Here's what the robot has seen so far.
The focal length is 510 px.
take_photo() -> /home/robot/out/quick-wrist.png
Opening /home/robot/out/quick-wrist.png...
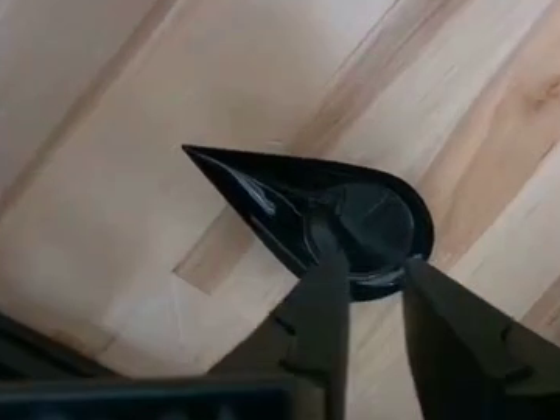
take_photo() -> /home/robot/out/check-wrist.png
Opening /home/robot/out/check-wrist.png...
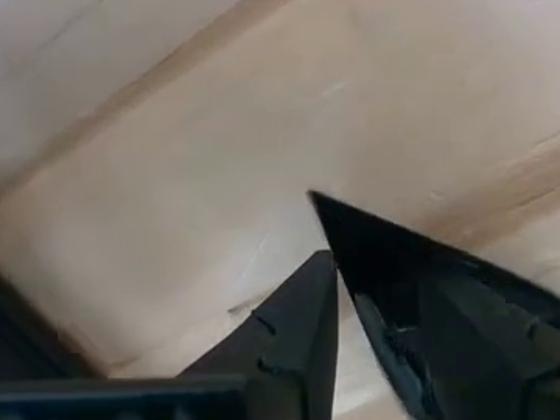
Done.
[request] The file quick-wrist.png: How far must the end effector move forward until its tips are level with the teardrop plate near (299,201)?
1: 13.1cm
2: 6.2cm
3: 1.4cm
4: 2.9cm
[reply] 2: 6.2cm
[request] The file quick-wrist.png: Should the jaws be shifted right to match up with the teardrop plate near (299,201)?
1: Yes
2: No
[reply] 2: No
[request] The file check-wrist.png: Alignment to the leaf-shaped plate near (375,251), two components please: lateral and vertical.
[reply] left: 0.1cm, up: 0.3cm
